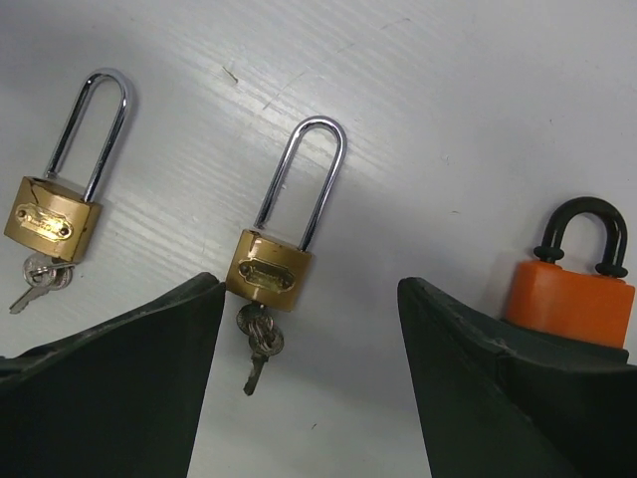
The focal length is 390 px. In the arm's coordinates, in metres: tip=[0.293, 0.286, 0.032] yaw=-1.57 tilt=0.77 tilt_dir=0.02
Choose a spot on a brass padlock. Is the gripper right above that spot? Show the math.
Brass padlock: pixel (269, 268)
Where the gripper would land: (310, 278)
Error right in the image ≈ -0.017 m
Error up in the image ≈ 0.005 m
Image right, in the arm's axes = (cos(yaw), sin(yaw)) = (cos(-1.57), sin(-1.57)) = (0.001, -1.000)
Image up, in the arm's axes = (-sin(yaw), cos(yaw)) = (1.000, 0.001)
Move = error right × image right + error up × image up = -0.017 × (0.001, -1.000) + 0.005 × (1.000, 0.001) = (0.005, 0.017) m
Target = tip + move = (0.293, 0.286) + (0.005, 0.017) = (0.298, 0.303) m
Distance to move = √(0.005² + 0.017²) = 0.018 m
Lined up (within 0.02 m)? 0.018 < 0.02, so yes
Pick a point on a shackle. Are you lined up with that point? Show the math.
Shackle: pixel (315, 121)
Where the gripper would land: (310, 278)
Error right in the image ≈ 0.001 m
Error up in the image ≈ 0.064 m
Image right, in the arm's axes = (cos(yaw), sin(yaw)) = (cos(-1.57), sin(-1.57)) = (0.001, -1.000)
Image up, in the arm's axes = (-sin(yaw), cos(yaw)) = (1.000, 0.001)
Move = error right × image right + error up × image up = 0.001 × (0.001, -1.000) + 0.064 × (1.000, 0.001) = (0.064, -0.001) m
Target = tip + move = (0.293, 0.286) + (0.064, -0.001) = (0.357, 0.285) m
Distance to move = √(0.064² + (-0.001)²) = 0.064 m
Lined up (within 0.02 m)? 0.064 ≥ 0.02, so no
